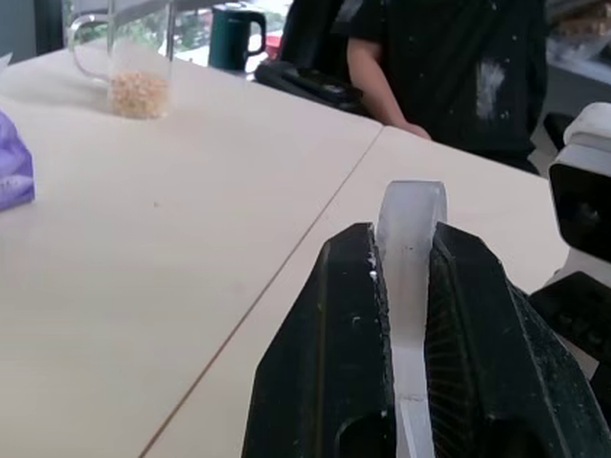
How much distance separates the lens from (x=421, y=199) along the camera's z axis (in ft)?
0.32

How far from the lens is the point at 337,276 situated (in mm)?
80

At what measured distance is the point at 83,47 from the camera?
657mm

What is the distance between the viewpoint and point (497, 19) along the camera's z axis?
1.01m

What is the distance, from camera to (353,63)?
1.09 m

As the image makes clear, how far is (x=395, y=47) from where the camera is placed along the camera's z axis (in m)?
1.06

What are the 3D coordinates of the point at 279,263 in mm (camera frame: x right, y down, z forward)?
(-18, 24, 420)

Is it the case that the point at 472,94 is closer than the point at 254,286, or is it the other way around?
the point at 254,286

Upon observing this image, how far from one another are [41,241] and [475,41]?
2.866 ft

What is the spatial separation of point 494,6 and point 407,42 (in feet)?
0.56

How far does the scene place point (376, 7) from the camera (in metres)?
1.06

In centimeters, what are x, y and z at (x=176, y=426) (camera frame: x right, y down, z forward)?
(-6.4, 9.9, 29.4)

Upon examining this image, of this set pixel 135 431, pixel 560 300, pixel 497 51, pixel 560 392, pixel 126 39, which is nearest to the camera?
pixel 560 392

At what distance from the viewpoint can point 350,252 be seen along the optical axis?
8.7 centimetres

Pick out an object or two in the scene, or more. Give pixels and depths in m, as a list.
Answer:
- whitish plunger [409,284]: 0.091 m

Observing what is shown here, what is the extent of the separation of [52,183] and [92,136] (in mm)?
89

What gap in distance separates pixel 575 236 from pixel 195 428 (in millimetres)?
206

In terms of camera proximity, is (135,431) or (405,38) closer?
(135,431)
